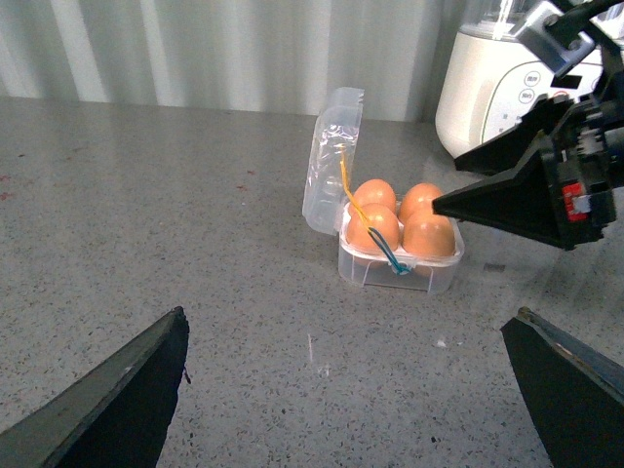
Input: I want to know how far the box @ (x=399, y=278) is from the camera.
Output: 12.5 in
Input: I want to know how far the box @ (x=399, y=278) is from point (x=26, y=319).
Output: 11.0 in
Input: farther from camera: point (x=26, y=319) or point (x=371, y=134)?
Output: point (x=371, y=134)
